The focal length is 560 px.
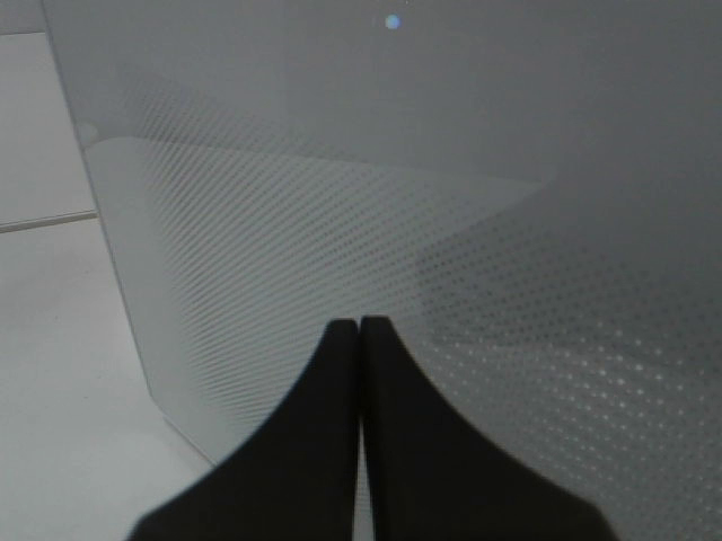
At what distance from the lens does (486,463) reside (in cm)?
6.8

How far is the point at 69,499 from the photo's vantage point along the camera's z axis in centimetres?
27.5

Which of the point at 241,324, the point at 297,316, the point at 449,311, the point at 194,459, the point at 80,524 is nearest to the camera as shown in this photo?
the point at 449,311

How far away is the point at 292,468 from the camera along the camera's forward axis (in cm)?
6.8

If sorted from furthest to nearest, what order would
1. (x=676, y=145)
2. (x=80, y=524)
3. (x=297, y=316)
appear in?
(x=80, y=524)
(x=297, y=316)
(x=676, y=145)

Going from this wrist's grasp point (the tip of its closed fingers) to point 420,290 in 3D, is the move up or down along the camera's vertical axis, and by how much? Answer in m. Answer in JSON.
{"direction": "up", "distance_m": 0.021}

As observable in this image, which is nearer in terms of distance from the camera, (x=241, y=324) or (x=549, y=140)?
(x=549, y=140)

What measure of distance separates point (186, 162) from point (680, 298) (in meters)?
0.145

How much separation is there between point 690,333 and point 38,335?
15.11 inches

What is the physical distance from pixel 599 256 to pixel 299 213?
0.081 meters

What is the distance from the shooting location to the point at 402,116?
120mm

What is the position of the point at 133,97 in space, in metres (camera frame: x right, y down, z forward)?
(-0.074, -0.049, 0.185)

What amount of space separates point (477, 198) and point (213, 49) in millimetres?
83

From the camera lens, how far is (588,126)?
0.096m

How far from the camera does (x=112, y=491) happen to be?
0.916 feet

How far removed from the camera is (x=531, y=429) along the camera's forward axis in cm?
13.1

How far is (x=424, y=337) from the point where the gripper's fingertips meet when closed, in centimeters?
2.9

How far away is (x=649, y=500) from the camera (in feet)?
0.386

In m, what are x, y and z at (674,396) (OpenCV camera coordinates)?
(0.059, 0.028, 0.105)

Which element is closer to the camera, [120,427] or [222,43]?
[222,43]

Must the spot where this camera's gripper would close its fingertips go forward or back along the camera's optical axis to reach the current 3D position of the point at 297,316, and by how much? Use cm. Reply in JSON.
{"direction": "forward", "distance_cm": 5.8}

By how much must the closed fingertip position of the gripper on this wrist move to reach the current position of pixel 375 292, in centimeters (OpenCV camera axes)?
(0.4, -1.9, 2.8)

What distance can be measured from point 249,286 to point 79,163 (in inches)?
18.35

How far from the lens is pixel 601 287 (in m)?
0.106

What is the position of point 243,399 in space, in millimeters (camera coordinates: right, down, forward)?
(-48, 64, 233)

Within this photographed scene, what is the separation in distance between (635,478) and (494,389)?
0.110ft

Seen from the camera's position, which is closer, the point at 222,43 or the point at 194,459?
the point at 222,43
